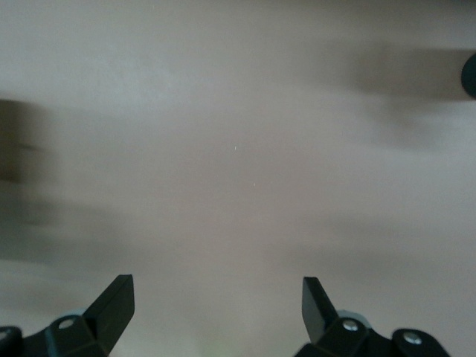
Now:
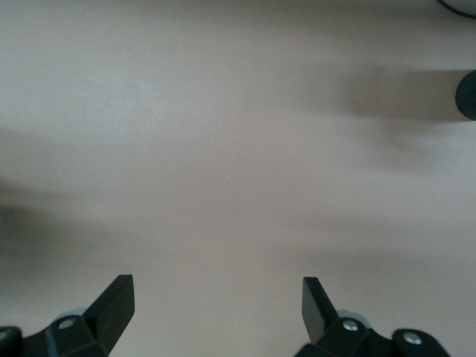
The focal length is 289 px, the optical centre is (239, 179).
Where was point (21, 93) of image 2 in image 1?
[37, 61]
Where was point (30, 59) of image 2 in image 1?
[46, 28]
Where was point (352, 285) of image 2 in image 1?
[352, 257]
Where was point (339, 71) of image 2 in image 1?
[348, 48]
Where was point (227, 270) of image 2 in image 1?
[232, 239]
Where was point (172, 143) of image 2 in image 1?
[183, 115]
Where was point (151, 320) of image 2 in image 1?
[158, 286]
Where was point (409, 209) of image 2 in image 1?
[410, 185]
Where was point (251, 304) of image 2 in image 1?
[254, 272]
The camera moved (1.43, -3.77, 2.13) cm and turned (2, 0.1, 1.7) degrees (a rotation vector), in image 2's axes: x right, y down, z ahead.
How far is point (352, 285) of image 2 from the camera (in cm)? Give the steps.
In image 1: (352, 257)
Lens distortion: small
Without the rotation = (352, 257) rotated by (-2, -0.1, -1.7) degrees = (355, 264)
Parallax in y = 264 − 285 = -21 px
Pixels from centre = 264 − 179 = 85 px
Depth = (focal length × move down − pixels from centre × move ahead) / parallax = (289 × (-3.77) − 85 × 2.13) / (-21) = (-1089.53 − 181.05) / (-21) = -1270.58 / (-21) = 60.5 cm
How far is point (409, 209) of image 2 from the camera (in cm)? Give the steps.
In image 1: (410, 185)
Lens distortion: small
Without the rotation = (410, 185) rotated by (-2, -0.1, -1.7) degrees = (410, 190)
Parallax in y = 190 − 209 = -19 px
Pixels from centre = 190 − 179 = 11 px
Depth = (focal length × move down − pixels from centre × move ahead) / parallax = (289 × (-3.77) − 11 × 2.13) / (-19) = (-1089.53 − 23.43) / (-19) = -1112.96 / (-19) = 58.6 cm
